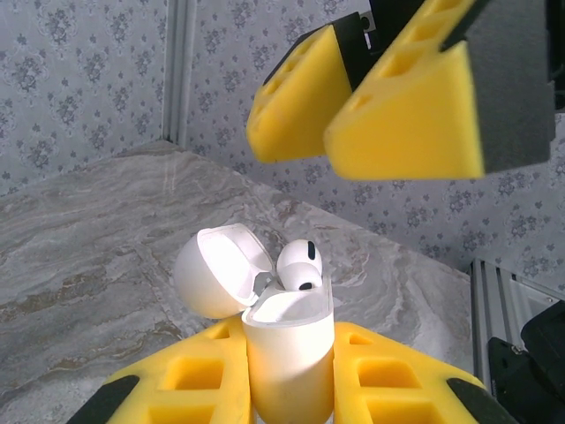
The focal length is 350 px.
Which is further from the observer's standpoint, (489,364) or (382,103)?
(489,364)

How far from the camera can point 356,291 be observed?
1.727ft

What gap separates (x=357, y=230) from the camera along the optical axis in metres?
0.667

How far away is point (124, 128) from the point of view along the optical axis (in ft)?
2.343

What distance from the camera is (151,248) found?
49.9 centimetres

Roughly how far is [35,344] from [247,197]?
412 millimetres

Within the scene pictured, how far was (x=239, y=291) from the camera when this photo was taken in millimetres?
86

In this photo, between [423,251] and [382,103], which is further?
[423,251]

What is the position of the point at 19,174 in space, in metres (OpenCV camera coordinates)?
(-0.418, -0.060, 0.549)

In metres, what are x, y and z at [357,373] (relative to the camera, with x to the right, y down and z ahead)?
(0.015, 0.031, 0.067)

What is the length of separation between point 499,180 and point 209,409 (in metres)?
0.691

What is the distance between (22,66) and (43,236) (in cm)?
24.6

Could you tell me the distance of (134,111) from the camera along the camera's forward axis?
0.721 metres

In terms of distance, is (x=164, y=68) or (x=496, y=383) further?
(x=164, y=68)

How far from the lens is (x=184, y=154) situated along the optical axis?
30.19 inches

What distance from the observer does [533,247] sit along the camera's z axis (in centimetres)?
63.8

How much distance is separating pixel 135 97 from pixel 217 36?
21.2cm

